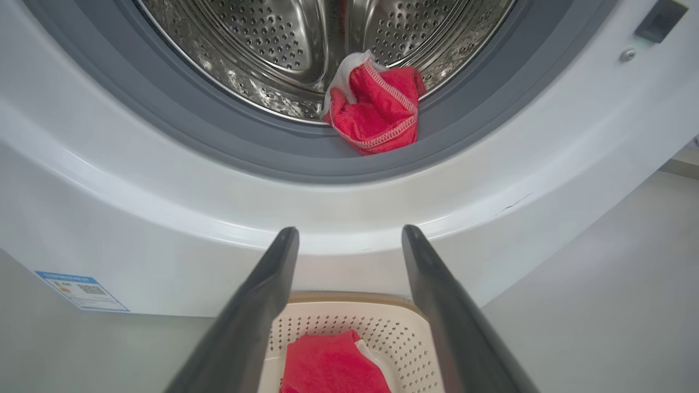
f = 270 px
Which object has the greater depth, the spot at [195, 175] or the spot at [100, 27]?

the spot at [195, 175]

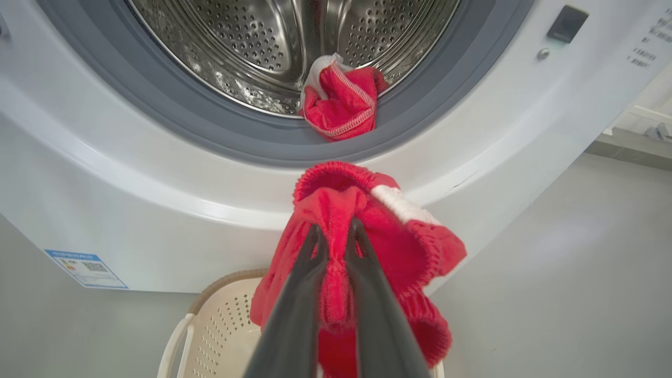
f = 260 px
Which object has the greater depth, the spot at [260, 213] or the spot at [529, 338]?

the spot at [529, 338]

